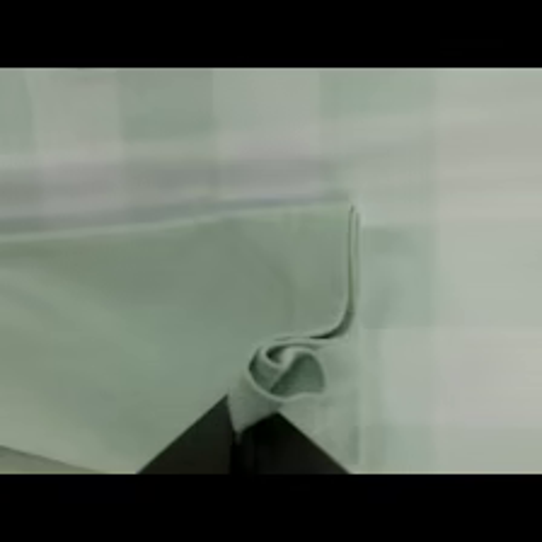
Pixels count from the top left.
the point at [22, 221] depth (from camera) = 23.9 centimeters.
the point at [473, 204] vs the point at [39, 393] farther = The point at [39, 393].
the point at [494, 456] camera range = 21.0 centimeters.
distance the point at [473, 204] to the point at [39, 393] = 18.8 centimeters.
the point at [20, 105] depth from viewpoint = 23.0 centimeters.
